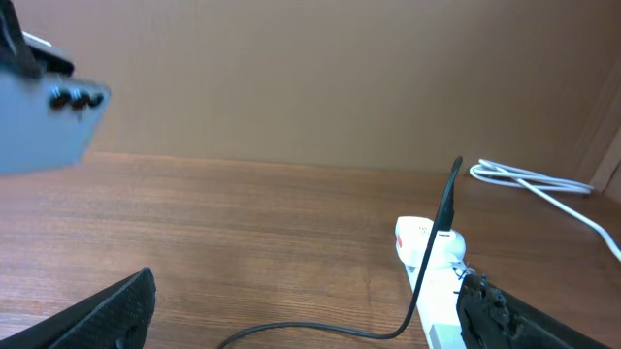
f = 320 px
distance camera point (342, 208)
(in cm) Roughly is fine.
49 centimeters
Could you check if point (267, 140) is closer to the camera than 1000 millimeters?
Yes
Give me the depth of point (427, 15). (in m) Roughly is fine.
0.52 meters
